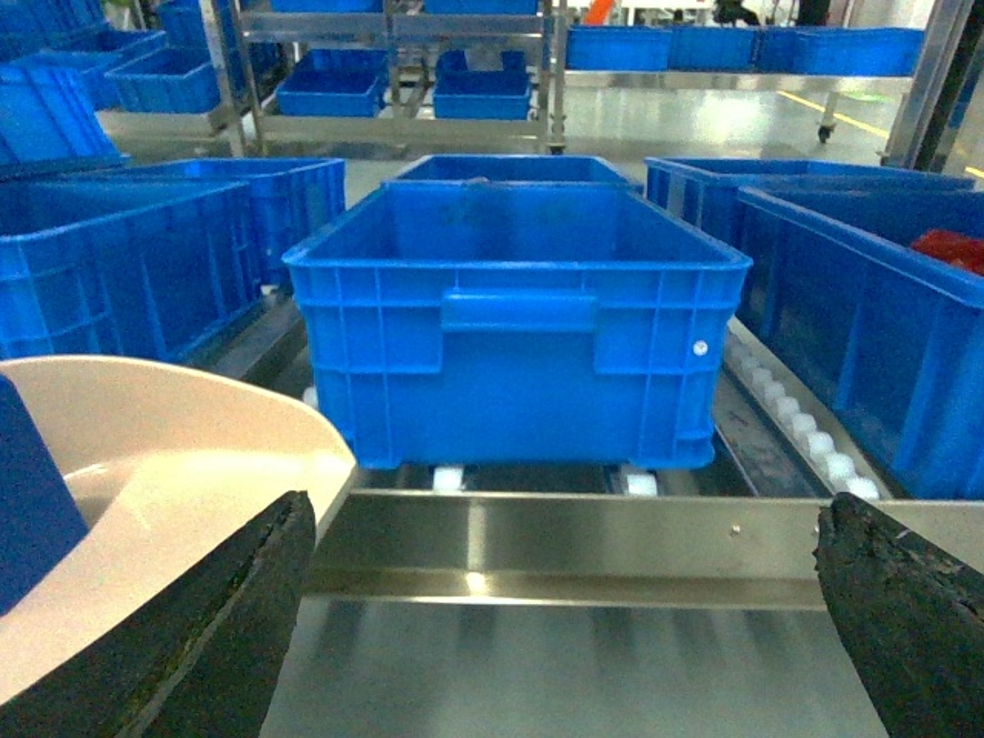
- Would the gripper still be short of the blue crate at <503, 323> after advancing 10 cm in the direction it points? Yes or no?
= yes
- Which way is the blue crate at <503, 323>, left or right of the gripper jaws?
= left
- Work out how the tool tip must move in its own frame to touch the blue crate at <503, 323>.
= left: 1.6 cm, down: 10.0 cm, forward: 28.7 cm
